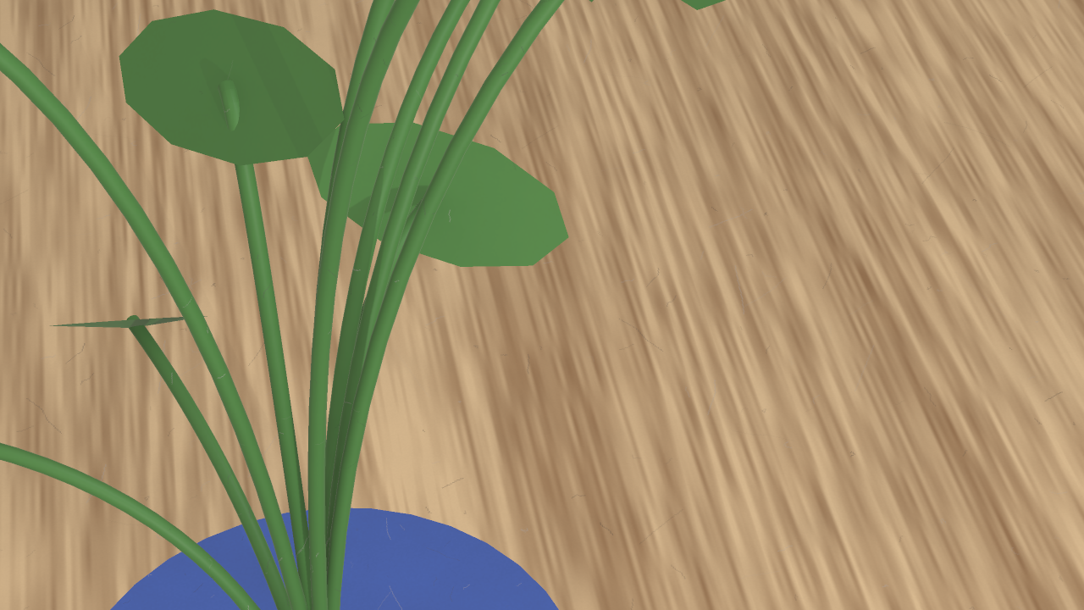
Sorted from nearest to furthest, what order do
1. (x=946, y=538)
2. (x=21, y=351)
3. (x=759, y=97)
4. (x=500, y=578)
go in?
(x=500, y=578) → (x=946, y=538) → (x=21, y=351) → (x=759, y=97)

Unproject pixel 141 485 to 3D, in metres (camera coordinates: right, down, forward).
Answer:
(-0.154, 0.069, 0.765)

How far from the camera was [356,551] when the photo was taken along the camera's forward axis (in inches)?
22.55

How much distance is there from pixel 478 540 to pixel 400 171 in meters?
0.135

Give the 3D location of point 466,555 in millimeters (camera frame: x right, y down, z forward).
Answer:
(-22, 72, 571)

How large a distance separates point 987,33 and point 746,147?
0.155 m

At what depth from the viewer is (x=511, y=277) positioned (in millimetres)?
852

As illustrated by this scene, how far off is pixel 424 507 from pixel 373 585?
0.630 ft

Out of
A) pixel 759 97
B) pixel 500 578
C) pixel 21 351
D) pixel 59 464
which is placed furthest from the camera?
pixel 759 97

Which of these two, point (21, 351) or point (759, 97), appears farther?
point (759, 97)

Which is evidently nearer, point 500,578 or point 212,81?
point 212,81

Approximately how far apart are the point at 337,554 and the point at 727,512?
28.7 centimetres

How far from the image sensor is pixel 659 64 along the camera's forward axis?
0.966 m

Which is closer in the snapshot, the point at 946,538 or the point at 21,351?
the point at 946,538

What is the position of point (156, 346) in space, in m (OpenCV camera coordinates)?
(-0.106, 0.011, 0.546)

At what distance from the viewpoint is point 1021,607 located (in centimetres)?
71.8

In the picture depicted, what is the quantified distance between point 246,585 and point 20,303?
1.048ft

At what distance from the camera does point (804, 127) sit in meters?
0.928

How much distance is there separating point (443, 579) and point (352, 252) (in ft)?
1.052

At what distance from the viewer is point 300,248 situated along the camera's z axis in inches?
34.12

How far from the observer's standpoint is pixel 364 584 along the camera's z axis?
0.564 meters

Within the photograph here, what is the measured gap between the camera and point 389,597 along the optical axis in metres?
0.560

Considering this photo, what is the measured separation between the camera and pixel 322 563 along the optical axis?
48.9 centimetres
